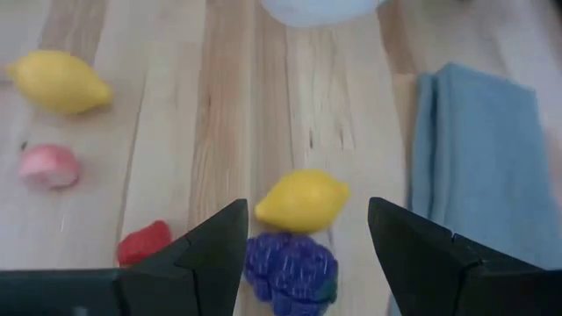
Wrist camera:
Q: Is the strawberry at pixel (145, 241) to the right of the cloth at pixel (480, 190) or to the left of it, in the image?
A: left
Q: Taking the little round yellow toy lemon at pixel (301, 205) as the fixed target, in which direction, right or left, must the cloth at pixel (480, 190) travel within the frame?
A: left
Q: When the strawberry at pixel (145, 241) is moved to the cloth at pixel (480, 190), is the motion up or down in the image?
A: up
